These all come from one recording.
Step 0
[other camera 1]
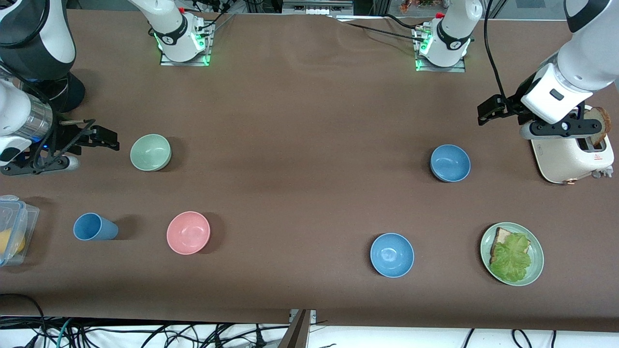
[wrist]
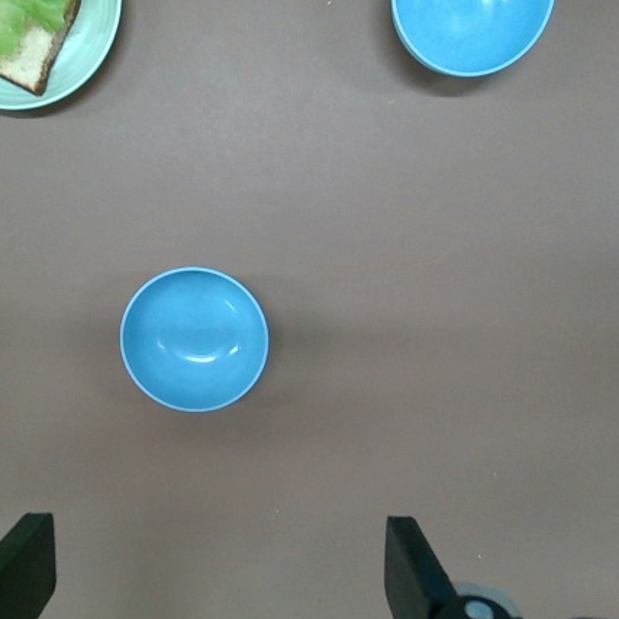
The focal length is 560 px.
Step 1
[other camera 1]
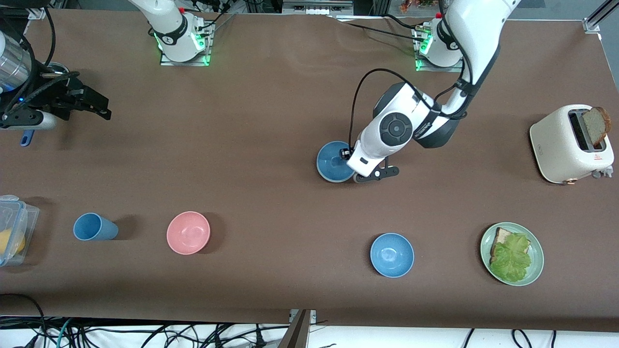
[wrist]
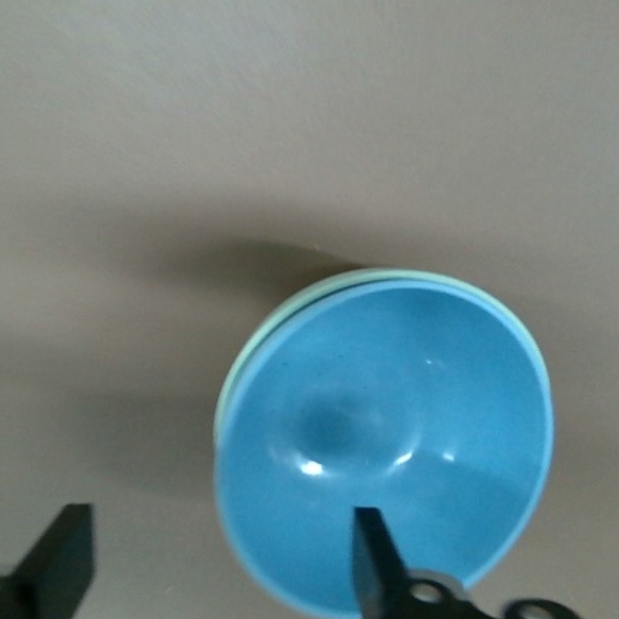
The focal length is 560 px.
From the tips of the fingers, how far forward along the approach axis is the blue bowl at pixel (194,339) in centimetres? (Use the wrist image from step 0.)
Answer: 38.8 centimeters
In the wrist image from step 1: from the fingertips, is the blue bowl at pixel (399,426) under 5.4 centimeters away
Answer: no
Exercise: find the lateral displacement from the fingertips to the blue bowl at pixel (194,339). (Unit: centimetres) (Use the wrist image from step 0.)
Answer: left: 5.2 centimeters
